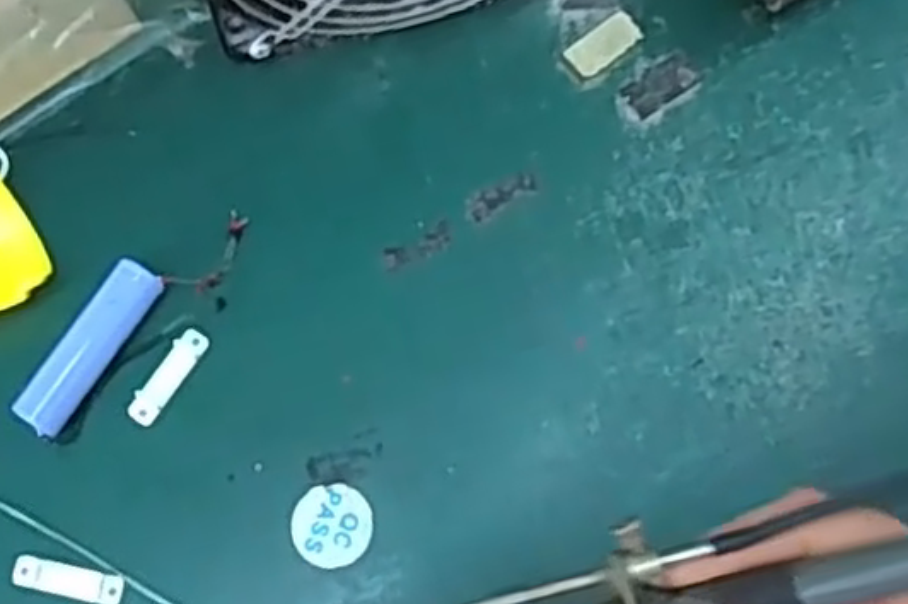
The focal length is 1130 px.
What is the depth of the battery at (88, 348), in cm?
39.5
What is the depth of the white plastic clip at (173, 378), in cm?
39.9
